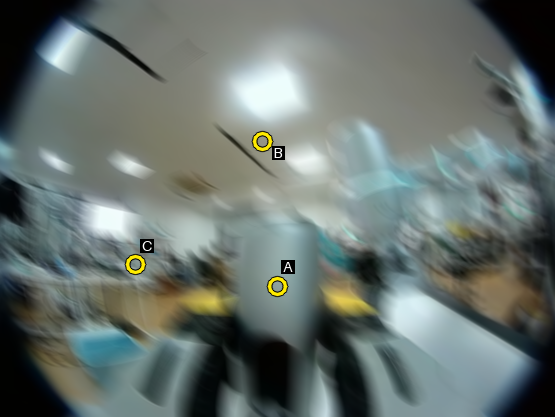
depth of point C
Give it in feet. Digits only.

10.6

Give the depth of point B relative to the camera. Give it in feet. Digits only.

8.9

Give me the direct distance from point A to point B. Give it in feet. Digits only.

9.5

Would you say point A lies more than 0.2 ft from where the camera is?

yes

